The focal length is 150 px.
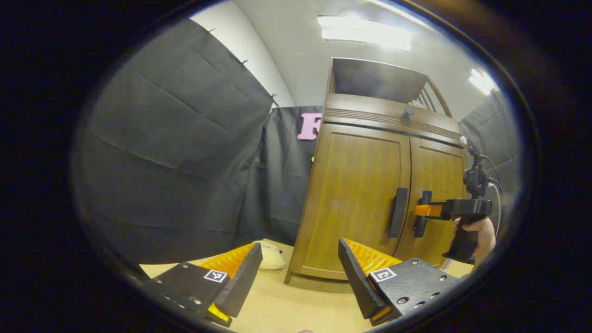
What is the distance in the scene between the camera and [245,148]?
1204 mm

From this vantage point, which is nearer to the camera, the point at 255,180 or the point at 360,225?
the point at 360,225

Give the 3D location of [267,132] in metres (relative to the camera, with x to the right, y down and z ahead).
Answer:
(-0.282, -0.403, 1.393)

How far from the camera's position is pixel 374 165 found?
0.360 metres

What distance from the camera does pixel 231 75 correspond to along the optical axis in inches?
35.48

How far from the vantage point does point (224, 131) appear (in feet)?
3.125

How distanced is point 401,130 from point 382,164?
147 millimetres

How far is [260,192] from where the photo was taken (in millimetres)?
1278

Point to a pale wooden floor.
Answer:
(286, 305)

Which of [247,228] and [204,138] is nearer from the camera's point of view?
[204,138]

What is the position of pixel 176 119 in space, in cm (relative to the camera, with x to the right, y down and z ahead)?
(-64.9, -30.6, 56.6)

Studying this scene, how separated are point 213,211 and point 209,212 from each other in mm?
44

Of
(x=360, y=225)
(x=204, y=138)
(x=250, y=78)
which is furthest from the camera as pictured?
(x=250, y=78)

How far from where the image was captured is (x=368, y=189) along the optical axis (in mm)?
352

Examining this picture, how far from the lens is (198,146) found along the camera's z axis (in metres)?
0.761

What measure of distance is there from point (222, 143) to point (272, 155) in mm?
485

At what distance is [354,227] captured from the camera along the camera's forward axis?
1.115ft

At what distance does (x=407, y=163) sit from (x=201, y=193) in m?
1.073
